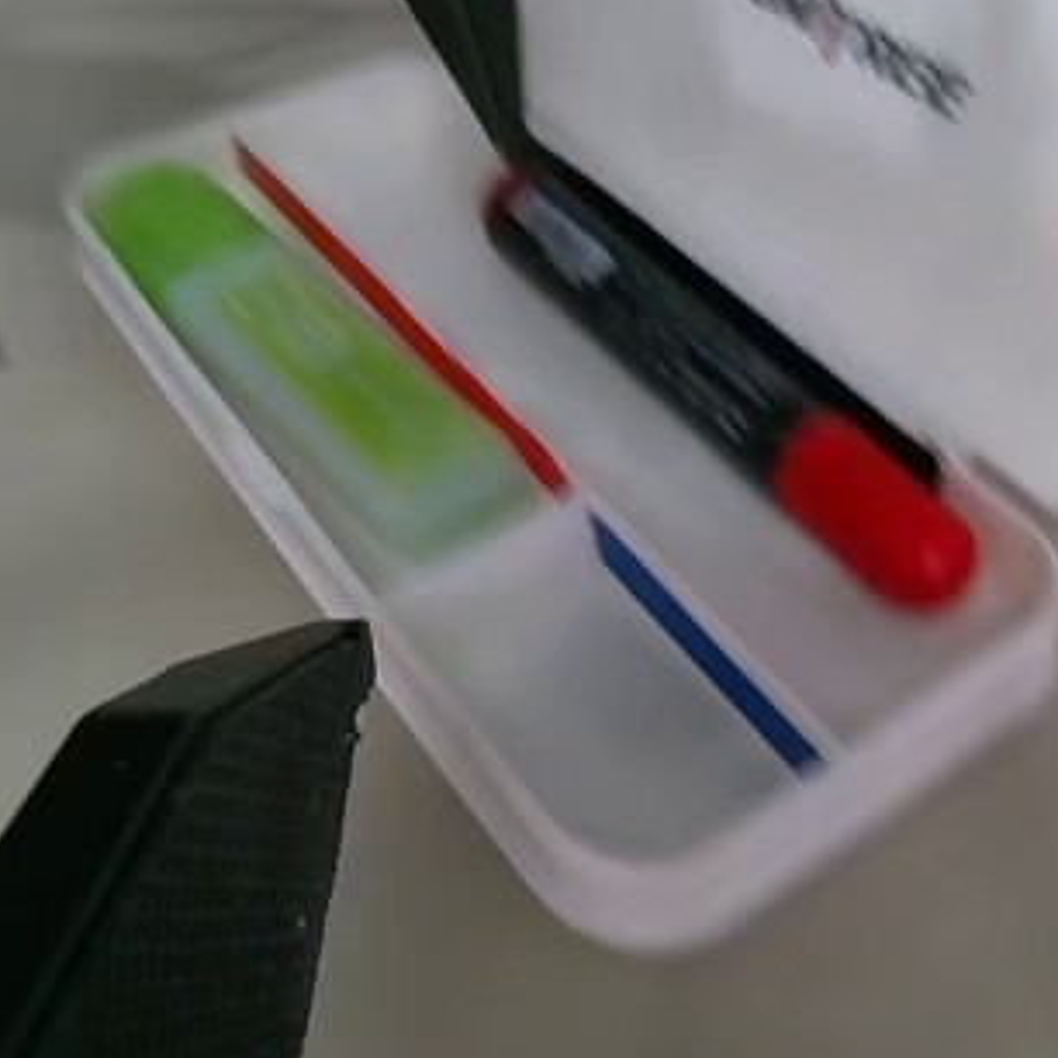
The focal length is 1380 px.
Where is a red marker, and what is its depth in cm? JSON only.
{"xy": [821, 468], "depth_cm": 21.6}
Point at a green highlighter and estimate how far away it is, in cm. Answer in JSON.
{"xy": [326, 382], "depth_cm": 23.3}
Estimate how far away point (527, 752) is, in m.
0.196
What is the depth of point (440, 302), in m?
0.267
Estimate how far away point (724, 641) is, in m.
0.197
